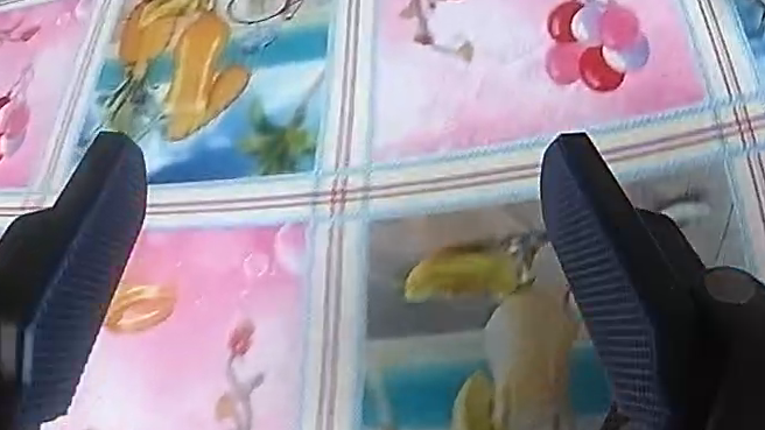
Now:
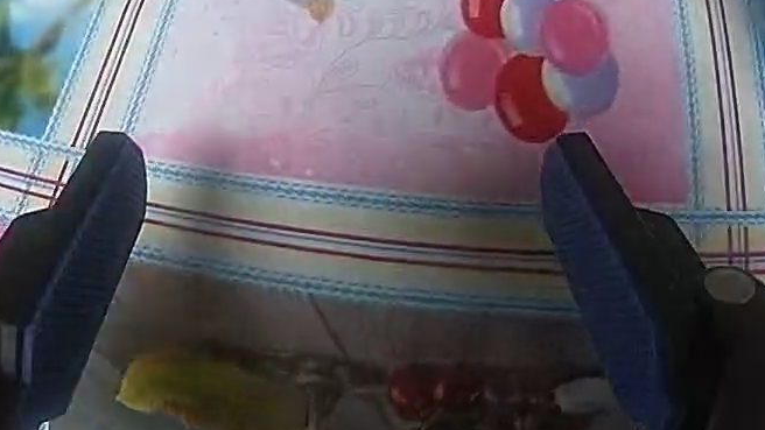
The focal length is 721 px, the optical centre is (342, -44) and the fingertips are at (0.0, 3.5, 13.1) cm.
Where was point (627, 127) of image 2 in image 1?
[660, 70]
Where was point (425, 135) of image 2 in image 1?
[546, 104]
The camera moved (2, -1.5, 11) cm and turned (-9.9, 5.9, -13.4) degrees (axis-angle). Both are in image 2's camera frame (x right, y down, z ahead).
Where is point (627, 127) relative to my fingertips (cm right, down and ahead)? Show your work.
Match in image 1: (660, 70)
Lens distortion: too large to triangulate
Depth by eye ≈ 14.0 cm
Right of the camera ≈ 6.0 cm
Down from the camera ≈ 3.6 cm
From the fingertips = (right, down, depth) - fingertips = (6.0, 3.6, 14.0) - (0.0, 3.5, 13.1) = (6.0, 0.1, 0.9) cm
If I closed now, would that point be between the fingertips? no
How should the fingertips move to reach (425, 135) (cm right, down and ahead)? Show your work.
Match in image 1: (546, 104)
Lens distortion: too large to triangulate
Depth by eye ≈ 14.5 cm
Right of the camera = (x - centre x) × depth / focal length = (425 - 342) × 14.5 / 721 = 1.7 cm
Down from the camera = (y - centre y) × depth / focal length = (135 - (-44)) × 14.5 / 721 = 3.6 cm
From the fingertips = (right, down, depth) - fingertips = (1.7, 3.6, 14.5) - (0.0, 3.5, 13.1) = (1.7, 0.1, 1.4) cm
If I closed now, would that point be between the fingertips? maybe
